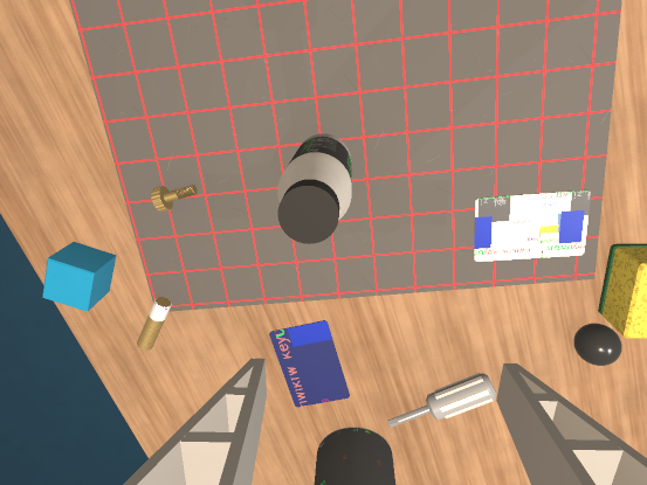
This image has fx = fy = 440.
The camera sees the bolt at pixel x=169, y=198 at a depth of 34 cm.
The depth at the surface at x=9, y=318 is 125 cm.
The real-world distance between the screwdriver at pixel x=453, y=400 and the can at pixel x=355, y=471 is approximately 10 cm.
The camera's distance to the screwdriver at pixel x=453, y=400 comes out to 39 cm.
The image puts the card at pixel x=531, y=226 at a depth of 35 cm.
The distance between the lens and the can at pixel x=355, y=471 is 38 cm.
